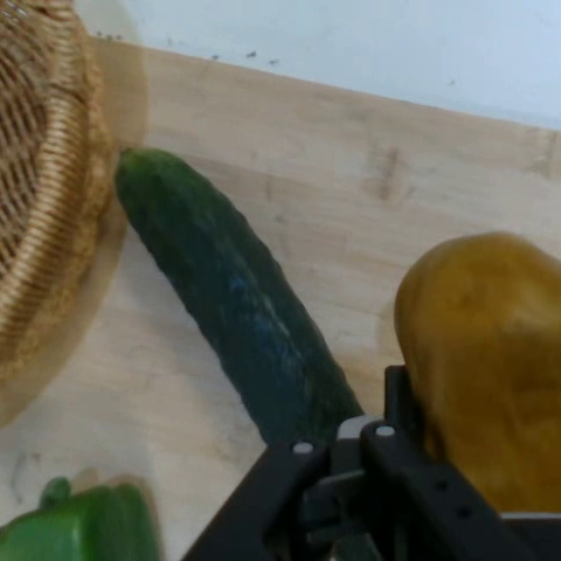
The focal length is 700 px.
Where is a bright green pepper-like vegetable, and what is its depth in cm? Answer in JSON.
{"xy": [80, 527], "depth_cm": 24.9}
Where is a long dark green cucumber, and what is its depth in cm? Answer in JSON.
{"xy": [237, 305], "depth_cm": 27.3}
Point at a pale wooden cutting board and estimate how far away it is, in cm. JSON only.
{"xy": [383, 164], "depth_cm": 31.7}
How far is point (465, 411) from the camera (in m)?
0.14
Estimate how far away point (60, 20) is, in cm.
25.0
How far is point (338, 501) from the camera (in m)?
0.13
